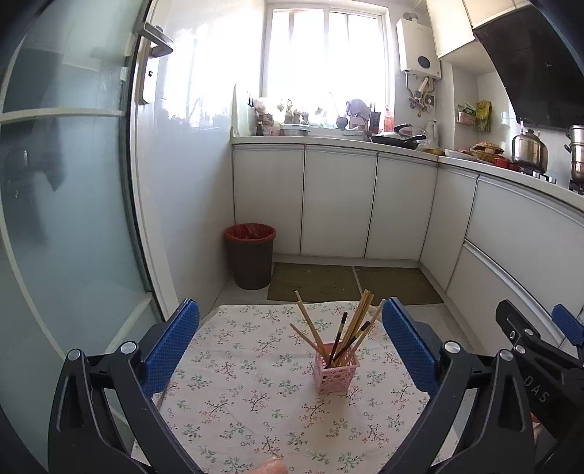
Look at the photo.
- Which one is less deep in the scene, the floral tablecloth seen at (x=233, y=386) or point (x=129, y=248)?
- Closer: point (x=129, y=248)
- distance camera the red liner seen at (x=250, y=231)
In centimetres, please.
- Estimated at 127.0 centimetres.
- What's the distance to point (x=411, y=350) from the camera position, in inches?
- The depth is 3.1 inches.
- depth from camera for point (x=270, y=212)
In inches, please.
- Roughly 51.1 inches from the viewpoint.
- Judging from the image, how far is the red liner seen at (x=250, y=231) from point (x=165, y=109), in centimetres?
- Best guess: 84.4 centimetres.
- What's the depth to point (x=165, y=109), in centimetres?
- Estimated at 51.1 centimetres.
